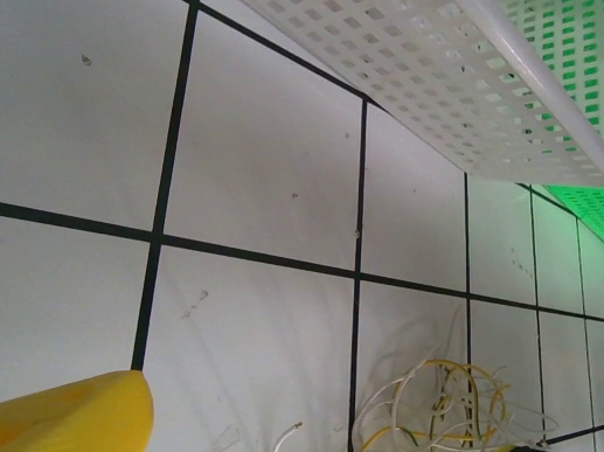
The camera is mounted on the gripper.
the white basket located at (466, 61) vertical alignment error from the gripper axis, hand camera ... up by 5.0 cm
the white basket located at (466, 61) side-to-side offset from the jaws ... right by 3.6 cm
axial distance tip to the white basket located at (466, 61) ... 12.5 cm
